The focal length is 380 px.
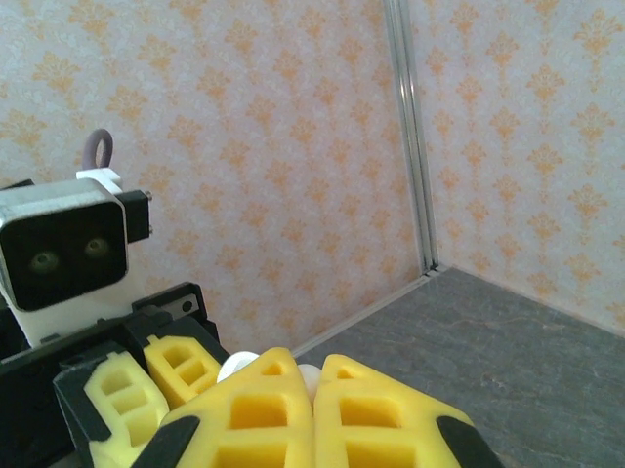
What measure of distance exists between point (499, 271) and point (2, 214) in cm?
85.7

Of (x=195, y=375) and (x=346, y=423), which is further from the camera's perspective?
(x=195, y=375)

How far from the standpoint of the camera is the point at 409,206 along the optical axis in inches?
36.70

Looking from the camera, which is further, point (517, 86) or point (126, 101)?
point (517, 86)

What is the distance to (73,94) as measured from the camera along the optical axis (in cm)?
55.6

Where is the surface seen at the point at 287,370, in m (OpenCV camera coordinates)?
(-0.006, 0.030, 0.081)

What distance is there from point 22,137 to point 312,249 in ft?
1.744

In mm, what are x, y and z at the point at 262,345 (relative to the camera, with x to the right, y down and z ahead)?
(-118, 249, 826)

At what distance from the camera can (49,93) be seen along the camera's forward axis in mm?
543

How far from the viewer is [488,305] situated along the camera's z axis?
0.767 meters

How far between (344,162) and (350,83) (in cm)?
15.9

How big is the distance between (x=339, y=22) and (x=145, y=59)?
36.7 centimetres

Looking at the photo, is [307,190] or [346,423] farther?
[307,190]

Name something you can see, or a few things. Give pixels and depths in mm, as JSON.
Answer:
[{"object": "earbud", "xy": [310, 374], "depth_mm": 80}]

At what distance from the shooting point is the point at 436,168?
34.21 inches

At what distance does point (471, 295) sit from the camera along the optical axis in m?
0.809

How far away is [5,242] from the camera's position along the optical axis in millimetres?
127

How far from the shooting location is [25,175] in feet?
1.815
